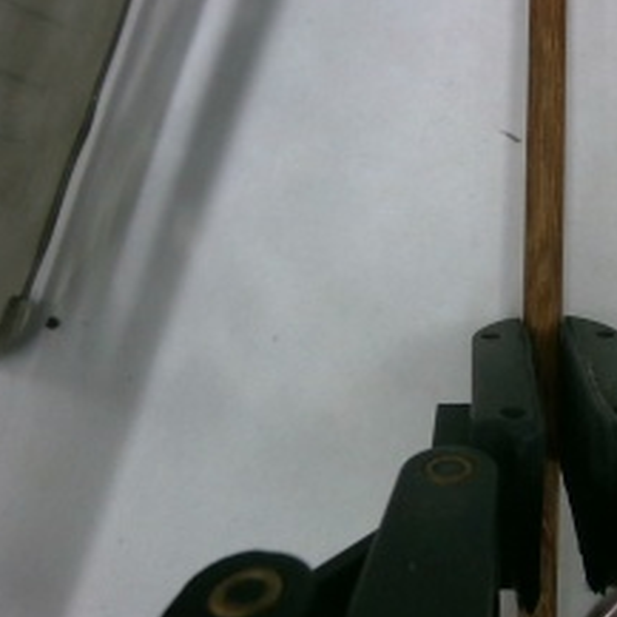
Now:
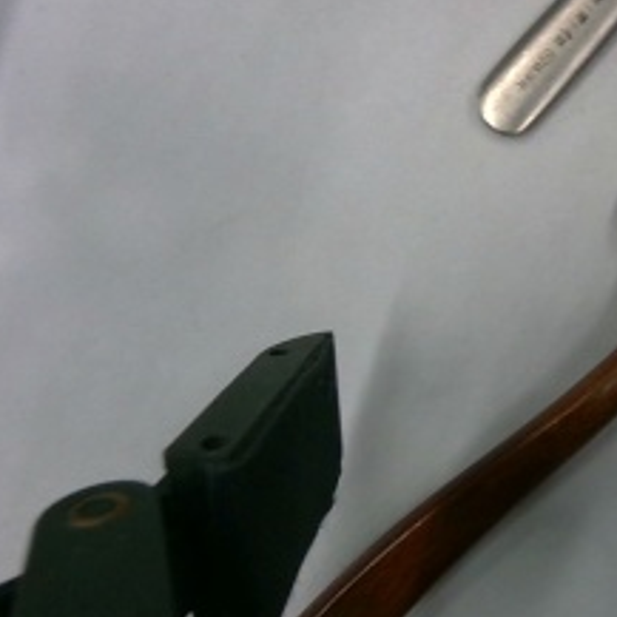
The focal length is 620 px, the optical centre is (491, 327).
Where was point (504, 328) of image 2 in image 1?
out of view
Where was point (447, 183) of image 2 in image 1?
out of view
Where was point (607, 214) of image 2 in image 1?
out of view
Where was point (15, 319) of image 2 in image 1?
out of view
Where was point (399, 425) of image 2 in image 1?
out of view
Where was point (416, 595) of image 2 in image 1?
out of view
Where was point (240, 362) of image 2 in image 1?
out of view
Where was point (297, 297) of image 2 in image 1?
out of view
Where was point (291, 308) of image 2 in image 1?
out of view
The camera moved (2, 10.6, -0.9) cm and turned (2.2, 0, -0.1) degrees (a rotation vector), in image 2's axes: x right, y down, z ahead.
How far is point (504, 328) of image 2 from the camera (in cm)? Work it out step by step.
In image 1: out of view, so can't triangulate
Estimated depth ≈ 12.2 cm
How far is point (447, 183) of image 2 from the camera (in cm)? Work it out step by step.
In image 1: out of view, so can't triangulate
Estimated depth ≈ 12.2 cm
